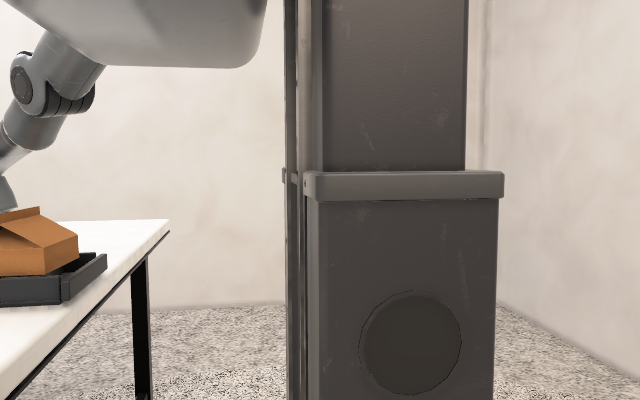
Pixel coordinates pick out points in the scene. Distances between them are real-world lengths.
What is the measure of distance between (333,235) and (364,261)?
0.077ft

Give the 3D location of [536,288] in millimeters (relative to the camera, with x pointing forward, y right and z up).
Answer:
(2721, 1251, -512)

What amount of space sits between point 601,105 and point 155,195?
2491 mm

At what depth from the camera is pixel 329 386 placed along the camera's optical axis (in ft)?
0.878

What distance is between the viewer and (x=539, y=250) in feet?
8.815

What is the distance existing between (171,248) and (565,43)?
2537 mm

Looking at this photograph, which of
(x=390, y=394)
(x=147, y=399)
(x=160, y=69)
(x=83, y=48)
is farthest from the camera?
(x=160, y=69)

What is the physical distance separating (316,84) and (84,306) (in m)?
0.623

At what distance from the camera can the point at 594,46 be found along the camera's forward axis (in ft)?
7.365

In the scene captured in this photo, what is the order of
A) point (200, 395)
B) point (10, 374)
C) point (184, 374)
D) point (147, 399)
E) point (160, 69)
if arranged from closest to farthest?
point (10, 374) → point (147, 399) → point (200, 395) → point (184, 374) → point (160, 69)

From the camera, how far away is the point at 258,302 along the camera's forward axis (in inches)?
122.21

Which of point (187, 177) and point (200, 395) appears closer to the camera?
point (200, 395)

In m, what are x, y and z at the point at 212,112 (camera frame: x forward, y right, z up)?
(2.949, -0.674, 0.548)

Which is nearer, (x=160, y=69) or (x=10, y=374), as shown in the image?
(x=10, y=374)

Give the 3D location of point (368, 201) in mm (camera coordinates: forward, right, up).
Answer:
(262, 27, -1)

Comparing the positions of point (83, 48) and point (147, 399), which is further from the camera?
point (147, 399)

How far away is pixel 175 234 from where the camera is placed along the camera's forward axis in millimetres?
2976

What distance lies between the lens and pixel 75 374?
212.8 centimetres

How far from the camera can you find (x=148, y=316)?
157.5cm

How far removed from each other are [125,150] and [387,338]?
2911mm

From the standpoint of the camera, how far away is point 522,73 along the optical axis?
9.234 feet

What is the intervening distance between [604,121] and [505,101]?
0.860 m

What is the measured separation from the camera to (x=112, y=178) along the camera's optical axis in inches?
113.49
